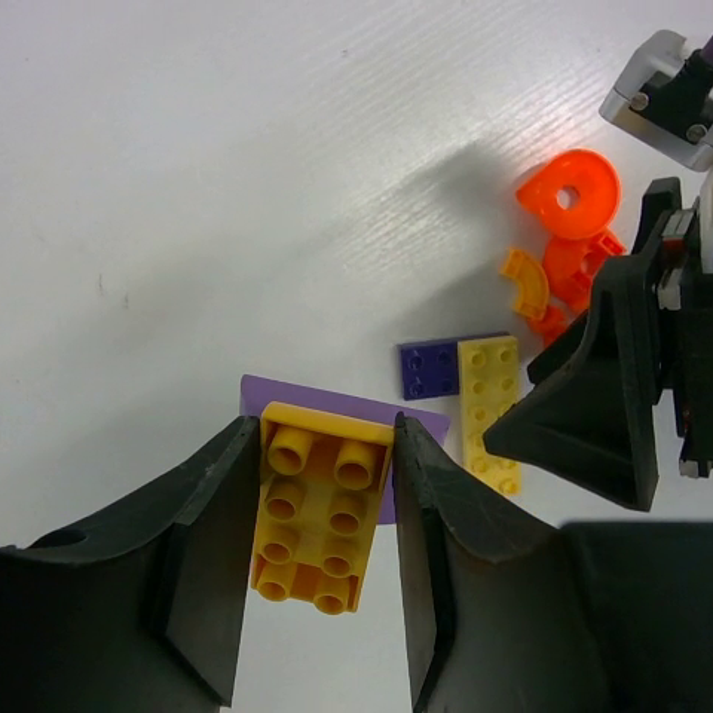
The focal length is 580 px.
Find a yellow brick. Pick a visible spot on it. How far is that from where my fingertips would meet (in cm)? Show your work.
Where the fingertips would meet: at (324, 428), depth ≈ 14.9 cm
Yellow brick: at (324, 461), depth ≈ 14.0 cm
Forward = object depth − fingertip depth = 14.0 − 14.9 = -0.9 cm
Right of the fingertips ≈ 0.0 cm
Down from the fingertips ≈ 0.7 cm
Total distance = √(forward² + right² + down²) = √((-0.9)² + 0.0² + 0.7²) = 1.1 cm
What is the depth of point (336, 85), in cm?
30.4
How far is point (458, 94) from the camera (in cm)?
30.9
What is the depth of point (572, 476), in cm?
25.1
